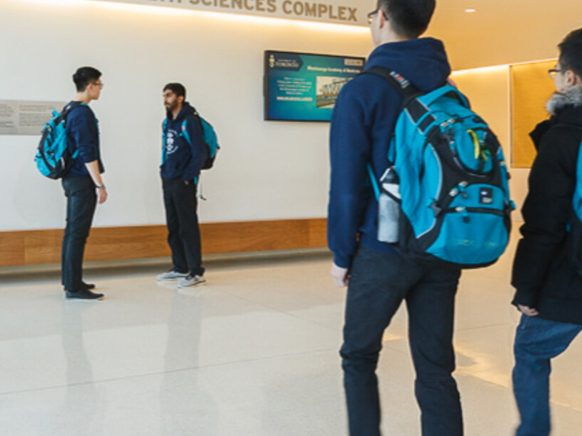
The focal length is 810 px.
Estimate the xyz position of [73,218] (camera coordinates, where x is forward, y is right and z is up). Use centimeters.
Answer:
(619, -169, 0)

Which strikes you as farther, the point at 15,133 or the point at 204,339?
the point at 15,133

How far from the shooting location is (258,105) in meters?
8.60

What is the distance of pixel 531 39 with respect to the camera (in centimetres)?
1228

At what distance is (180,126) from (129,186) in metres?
1.24

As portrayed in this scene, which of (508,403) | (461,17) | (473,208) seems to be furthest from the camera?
(461,17)

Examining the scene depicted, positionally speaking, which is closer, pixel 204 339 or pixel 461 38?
pixel 204 339

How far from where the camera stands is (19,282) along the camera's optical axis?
7.03 meters

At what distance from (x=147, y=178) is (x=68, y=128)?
6.06ft

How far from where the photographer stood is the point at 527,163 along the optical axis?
41.8ft

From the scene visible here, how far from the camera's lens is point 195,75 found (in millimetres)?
8170

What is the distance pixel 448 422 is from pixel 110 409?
168 centimetres

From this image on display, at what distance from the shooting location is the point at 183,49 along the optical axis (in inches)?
318

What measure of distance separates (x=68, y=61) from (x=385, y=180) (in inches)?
235

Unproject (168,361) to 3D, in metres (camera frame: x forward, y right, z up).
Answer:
(4.26, -0.65, -0.76)

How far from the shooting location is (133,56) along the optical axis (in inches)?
307

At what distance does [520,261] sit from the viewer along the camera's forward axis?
2.52m

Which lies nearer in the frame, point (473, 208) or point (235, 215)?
point (473, 208)

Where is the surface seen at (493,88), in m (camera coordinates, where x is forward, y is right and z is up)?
(13.20, 3.25, 2.09)

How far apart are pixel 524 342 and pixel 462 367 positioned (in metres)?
1.59

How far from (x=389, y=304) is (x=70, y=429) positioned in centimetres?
158

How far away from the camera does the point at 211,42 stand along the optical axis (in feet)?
27.1

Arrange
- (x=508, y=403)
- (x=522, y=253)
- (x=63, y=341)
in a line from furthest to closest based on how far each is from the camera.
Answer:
(x=63, y=341)
(x=508, y=403)
(x=522, y=253)
